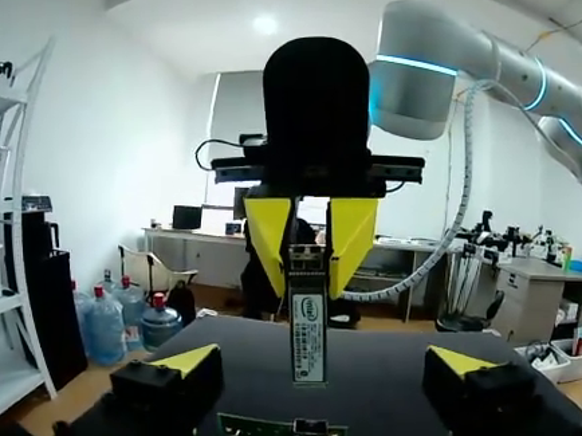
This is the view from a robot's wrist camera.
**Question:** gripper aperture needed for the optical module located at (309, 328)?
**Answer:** 0.014 m

